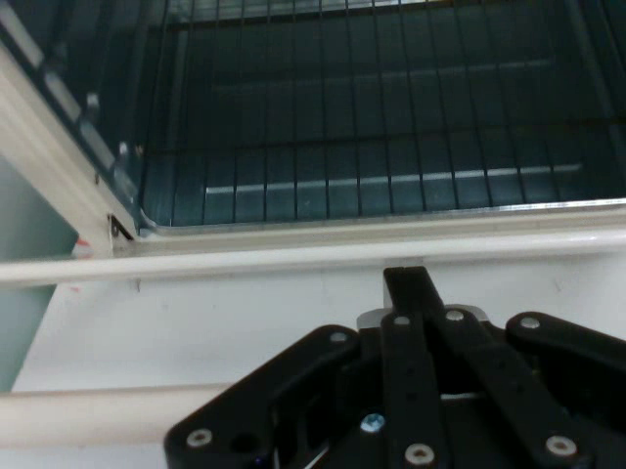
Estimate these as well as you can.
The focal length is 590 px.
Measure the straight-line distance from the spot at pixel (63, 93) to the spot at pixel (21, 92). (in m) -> 0.040 m
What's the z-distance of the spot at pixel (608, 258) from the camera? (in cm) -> 43.6 cm
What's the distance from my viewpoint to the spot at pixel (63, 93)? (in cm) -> 33.5 cm
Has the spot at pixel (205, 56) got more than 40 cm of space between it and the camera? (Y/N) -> Y
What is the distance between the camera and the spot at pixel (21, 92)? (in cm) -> 29.6 cm
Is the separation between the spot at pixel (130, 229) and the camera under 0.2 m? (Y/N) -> N
